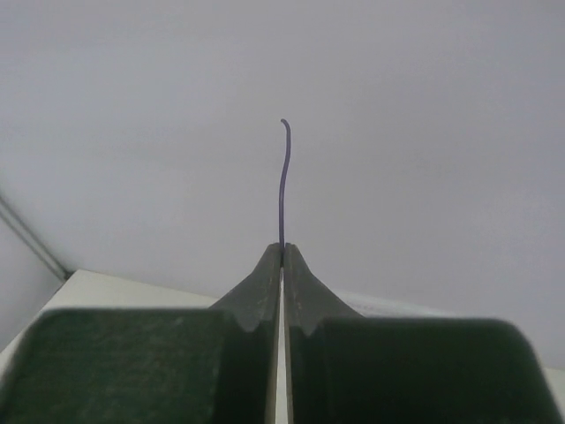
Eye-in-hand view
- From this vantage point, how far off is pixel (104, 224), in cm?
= 68
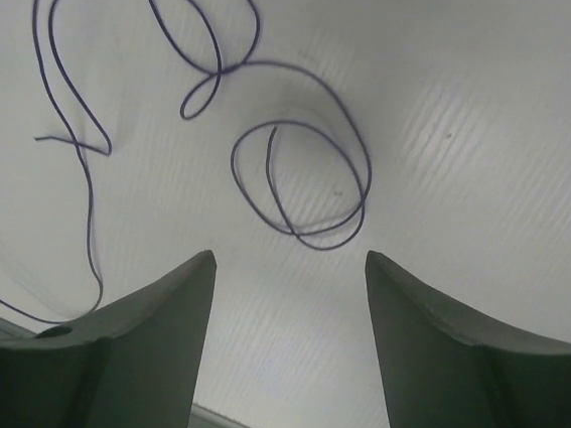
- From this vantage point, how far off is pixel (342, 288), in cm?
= 25
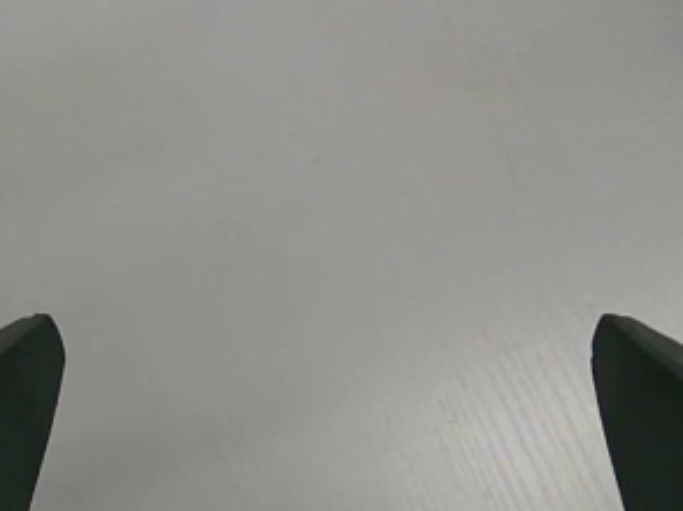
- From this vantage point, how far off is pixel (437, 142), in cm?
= 37
